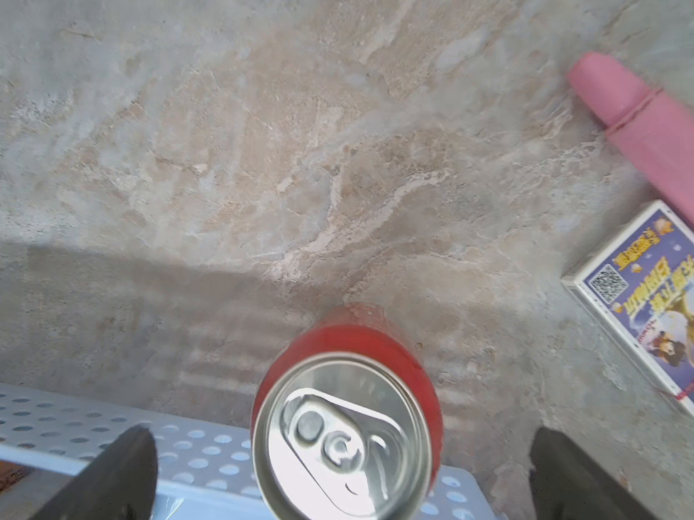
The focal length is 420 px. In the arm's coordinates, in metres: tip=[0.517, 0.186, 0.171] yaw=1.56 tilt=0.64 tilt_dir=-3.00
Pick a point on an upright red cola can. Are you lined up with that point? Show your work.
Upright red cola can: pixel (342, 453)
Spot straight below the gripper: (356, 404)
Error right in the image ≈ -0.004 m
Error up in the image ≈ -0.013 m
Image right, in the arm's axes = (cos(yaw), sin(yaw)) = (cos(1.56), sin(1.56)) = (0.011, 1.000)
Image up, in the arm's axes = (-sin(yaw), cos(yaw)) = (-1.000, 0.011)
Move = error right * image right + error up * image up = -0.004 * (0.011, 1.000) + (-0.013) * (-1.000, 0.011) = (0.013, -0.004) m
New position = tip + move = (0.517, 0.186) + (0.013, -0.004) = (0.530, 0.182) m
Distance to move = sqrt(0.013^2 + (-0.004)^2) = 0.014 m
Lined up (within 0.02 m)? 0.014 < 0.02, so yes
